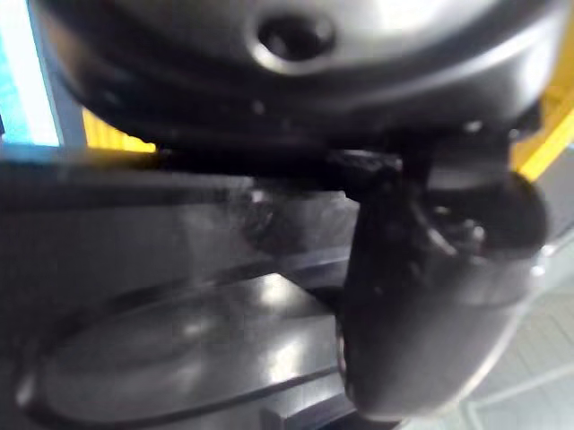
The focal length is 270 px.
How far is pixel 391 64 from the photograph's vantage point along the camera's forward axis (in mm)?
47

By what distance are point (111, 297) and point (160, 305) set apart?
0.013 metres

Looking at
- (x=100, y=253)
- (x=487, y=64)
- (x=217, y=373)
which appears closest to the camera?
(x=487, y=64)

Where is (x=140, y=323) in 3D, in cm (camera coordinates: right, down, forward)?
(-4.6, 2.8, 7.9)

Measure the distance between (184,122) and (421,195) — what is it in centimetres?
5.0

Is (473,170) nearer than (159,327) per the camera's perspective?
Yes

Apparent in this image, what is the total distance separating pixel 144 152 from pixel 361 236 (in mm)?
56

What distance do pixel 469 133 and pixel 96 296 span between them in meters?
0.094

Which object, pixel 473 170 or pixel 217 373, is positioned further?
pixel 217 373

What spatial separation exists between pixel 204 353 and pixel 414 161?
9.0 centimetres

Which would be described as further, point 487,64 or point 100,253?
point 100,253

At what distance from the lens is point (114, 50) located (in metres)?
0.045

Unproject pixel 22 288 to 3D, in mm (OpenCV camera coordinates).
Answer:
(-64, 14, 62)

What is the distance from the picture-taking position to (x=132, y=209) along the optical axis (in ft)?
0.207

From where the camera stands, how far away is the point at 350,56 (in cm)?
4.7

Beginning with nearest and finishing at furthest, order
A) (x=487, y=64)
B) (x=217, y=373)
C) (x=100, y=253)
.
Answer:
(x=487, y=64) < (x=100, y=253) < (x=217, y=373)

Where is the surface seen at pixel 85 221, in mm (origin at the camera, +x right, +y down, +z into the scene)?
(-48, -2, 61)

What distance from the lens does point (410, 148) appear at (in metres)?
0.056

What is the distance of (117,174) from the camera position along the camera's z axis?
0.189ft

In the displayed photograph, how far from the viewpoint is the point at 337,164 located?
68mm

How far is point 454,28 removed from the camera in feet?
0.141

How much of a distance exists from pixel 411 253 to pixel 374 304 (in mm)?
18

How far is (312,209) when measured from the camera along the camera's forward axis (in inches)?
3.27
